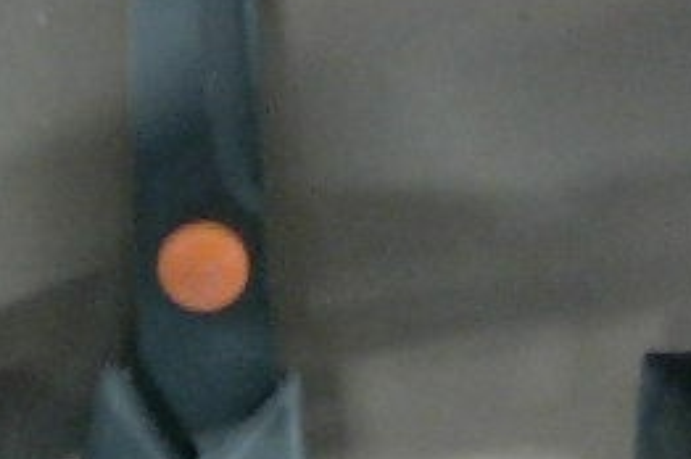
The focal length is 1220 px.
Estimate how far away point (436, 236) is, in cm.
14.1
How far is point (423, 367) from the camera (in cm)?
14.5
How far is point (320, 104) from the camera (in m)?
0.137
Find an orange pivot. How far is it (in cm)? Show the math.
Pixel: (204, 265)
Endpoints: (156, 266), (249, 266)
Apparent size = 249 - 156 = 93 px
Real size ≈ 1.0 cm
Depth = focal length · real size / apparent size = 1220 · 1.0 / 93 = 13.1 cm
